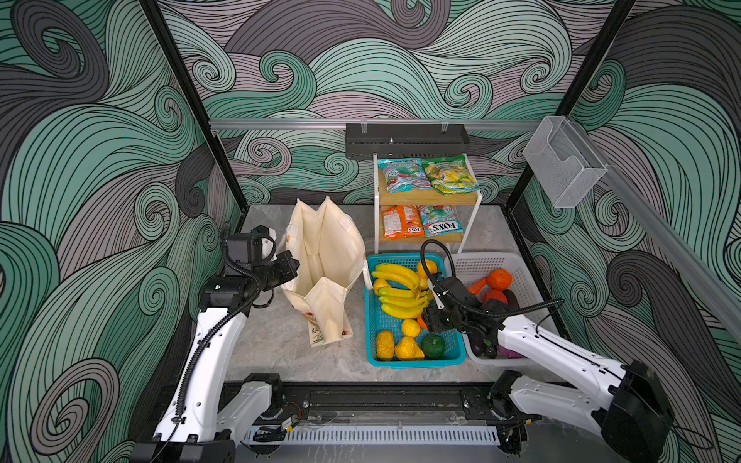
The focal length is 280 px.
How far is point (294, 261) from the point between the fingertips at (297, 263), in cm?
2.0
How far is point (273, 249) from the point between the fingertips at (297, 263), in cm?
14.2
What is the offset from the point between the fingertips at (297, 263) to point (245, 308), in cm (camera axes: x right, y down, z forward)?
-1.8, 3.9, -28.4
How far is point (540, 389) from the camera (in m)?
0.584
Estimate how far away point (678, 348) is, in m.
0.611
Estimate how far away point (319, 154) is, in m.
1.089
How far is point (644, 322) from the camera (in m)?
0.687
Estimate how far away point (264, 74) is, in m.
0.858
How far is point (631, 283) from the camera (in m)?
0.716
